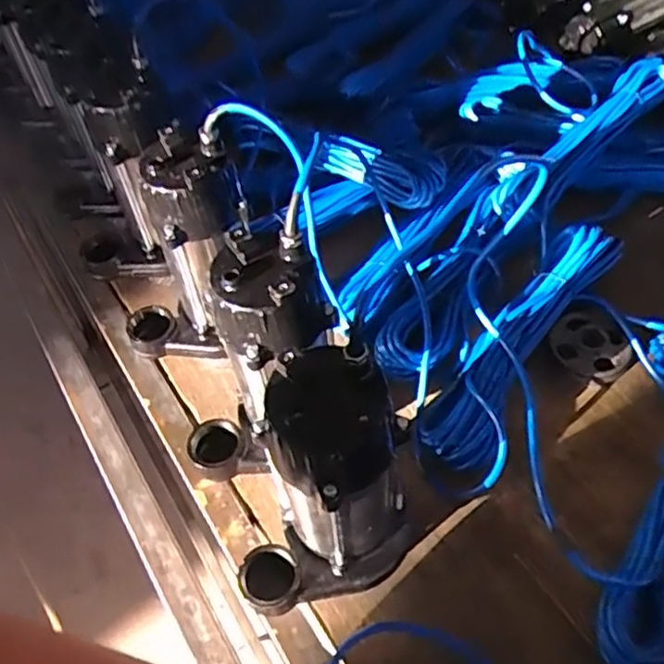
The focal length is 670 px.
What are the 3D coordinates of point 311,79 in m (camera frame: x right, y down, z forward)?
(-0.034, -0.416, 1.105)

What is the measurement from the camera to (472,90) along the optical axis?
3.381 feet

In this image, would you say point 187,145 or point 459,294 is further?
point 459,294

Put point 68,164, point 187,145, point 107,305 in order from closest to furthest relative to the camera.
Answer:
1. point 187,145
2. point 107,305
3. point 68,164

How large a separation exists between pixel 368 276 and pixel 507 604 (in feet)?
1.332

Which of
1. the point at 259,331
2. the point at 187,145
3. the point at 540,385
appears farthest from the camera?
the point at 540,385

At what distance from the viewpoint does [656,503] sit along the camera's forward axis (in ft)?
2.007

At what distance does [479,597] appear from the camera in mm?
623

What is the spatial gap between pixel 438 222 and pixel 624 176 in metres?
0.278

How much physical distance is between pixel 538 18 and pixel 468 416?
83.6 centimetres

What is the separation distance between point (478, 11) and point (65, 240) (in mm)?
851

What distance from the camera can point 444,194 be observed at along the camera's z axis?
0.885 meters

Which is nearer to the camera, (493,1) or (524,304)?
(524,304)

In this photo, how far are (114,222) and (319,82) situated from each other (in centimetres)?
42.9

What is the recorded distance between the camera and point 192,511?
137.9cm

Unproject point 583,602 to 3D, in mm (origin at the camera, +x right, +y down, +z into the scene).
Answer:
(232, 249, 609)

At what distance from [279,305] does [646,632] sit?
401 mm

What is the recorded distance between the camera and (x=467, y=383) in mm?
708

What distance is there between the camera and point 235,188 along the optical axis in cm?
62.3

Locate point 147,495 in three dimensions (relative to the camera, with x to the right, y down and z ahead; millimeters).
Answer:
(-193, 172, 692)

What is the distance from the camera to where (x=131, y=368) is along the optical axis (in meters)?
0.816

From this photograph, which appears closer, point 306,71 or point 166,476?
point 306,71

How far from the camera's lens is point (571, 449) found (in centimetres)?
70.3
